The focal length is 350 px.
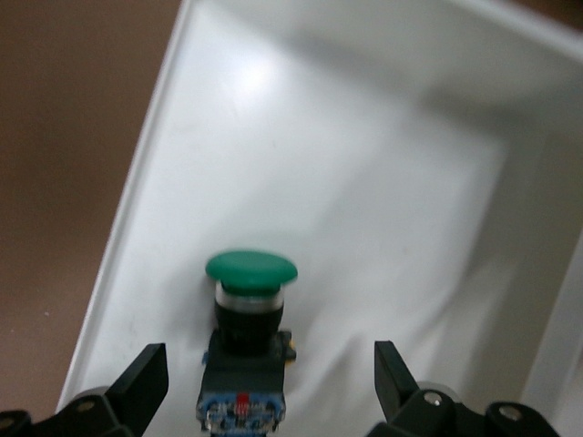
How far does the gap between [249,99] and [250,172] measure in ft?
0.145

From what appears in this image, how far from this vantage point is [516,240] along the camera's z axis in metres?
0.239

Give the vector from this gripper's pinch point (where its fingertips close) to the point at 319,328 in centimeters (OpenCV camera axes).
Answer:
(2.8, 1.2, 7.0)

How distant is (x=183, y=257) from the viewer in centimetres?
22.0

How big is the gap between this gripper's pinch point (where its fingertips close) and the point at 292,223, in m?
0.085

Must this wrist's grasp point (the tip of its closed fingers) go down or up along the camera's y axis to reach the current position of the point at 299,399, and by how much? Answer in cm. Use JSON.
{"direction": "down", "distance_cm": 6.1}

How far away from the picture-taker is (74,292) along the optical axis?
24.2cm

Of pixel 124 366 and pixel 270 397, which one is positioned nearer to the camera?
pixel 270 397

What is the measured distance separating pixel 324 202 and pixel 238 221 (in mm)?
56

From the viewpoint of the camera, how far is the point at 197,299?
0.734 ft

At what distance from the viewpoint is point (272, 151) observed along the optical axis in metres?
0.220

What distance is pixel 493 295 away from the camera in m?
0.242

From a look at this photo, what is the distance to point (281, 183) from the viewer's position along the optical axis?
0.728 ft

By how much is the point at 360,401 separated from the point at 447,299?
3.62 inches

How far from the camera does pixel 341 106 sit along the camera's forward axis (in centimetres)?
22.1

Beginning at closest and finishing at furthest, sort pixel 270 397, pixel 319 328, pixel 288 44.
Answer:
1. pixel 270 397
2. pixel 288 44
3. pixel 319 328

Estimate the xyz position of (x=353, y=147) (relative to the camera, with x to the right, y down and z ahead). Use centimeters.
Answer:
(3.8, -4.6, 22.4)

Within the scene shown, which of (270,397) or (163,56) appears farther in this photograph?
(163,56)

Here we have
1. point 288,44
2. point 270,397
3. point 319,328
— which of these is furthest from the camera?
point 319,328

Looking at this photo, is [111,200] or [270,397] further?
[111,200]

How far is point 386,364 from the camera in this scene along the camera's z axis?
0.419 ft

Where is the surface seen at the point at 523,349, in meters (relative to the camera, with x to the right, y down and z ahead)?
(0.163, 0.092, 0.248)

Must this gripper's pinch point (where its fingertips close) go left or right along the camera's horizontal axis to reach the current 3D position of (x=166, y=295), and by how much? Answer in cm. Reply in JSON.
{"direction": "left", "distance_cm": 6.9}

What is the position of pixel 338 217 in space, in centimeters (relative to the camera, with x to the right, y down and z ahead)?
(2.9, -0.2, 22.7)

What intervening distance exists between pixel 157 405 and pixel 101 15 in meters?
0.230

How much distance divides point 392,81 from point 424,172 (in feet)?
0.202

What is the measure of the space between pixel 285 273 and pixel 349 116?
111 millimetres
